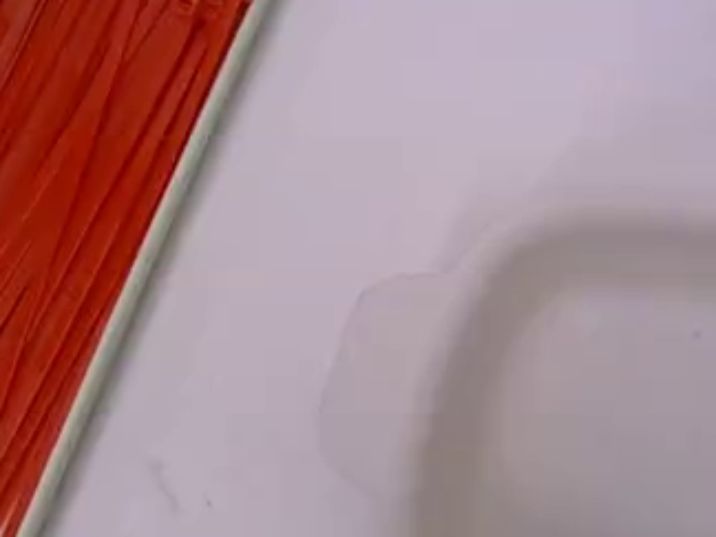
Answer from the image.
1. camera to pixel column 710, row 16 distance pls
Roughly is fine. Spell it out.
thirty centimetres
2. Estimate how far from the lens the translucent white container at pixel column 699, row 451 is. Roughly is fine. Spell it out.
twenty-five centimetres
